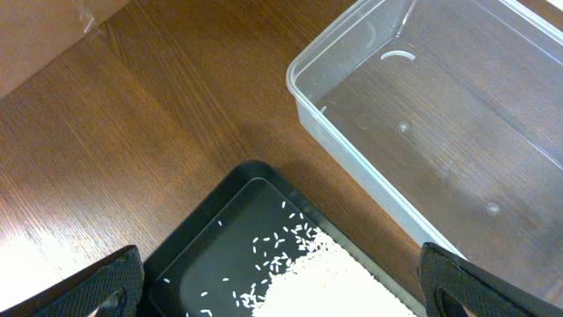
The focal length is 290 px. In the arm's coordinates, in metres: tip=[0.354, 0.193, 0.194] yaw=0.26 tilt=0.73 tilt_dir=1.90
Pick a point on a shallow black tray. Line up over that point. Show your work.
Shallow black tray: at (204, 254)
Where the gripper would land: (292, 245)
Error right in the image ≈ -0.089 m
Error up in the image ≈ -0.011 m
Image right, in the arm's axes = (cos(yaw), sin(yaw)) = (cos(0.26), sin(0.26)) = (0.966, 0.257)
Image up, in the arm's axes = (-sin(yaw), cos(yaw)) = (-0.257, 0.966)
Move = error right × image right + error up × image up = -0.089 × (0.966, 0.257) + (-0.011) × (-0.257, 0.966) = (-0.083, -0.033) m
Target = tip + move = (0.354, 0.193) + (-0.083, -0.033) = (0.271, 0.160) m
Length of the move = √((-0.083)² + (-0.033)²) = 0.089 m
Lined up already (within 0.02 m)? 0.089 ≥ 0.02, so no
